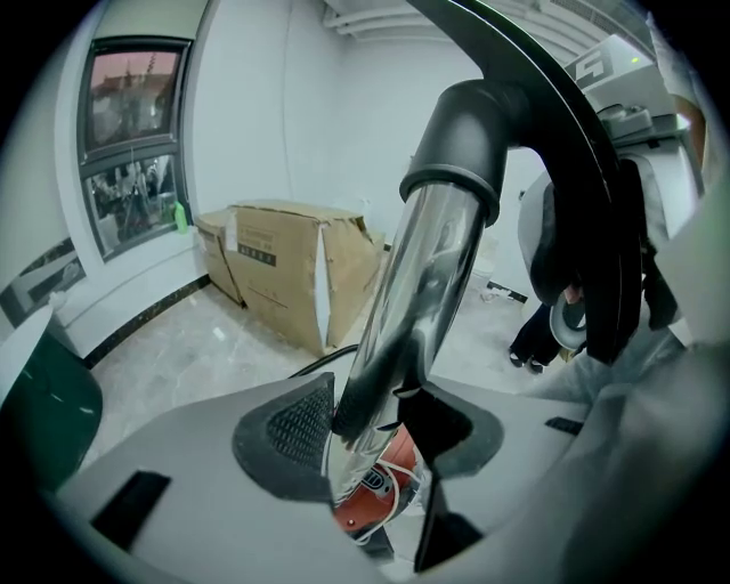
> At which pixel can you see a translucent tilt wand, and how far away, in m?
no translucent tilt wand in view
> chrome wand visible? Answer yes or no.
yes
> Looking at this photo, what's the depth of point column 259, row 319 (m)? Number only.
0.931
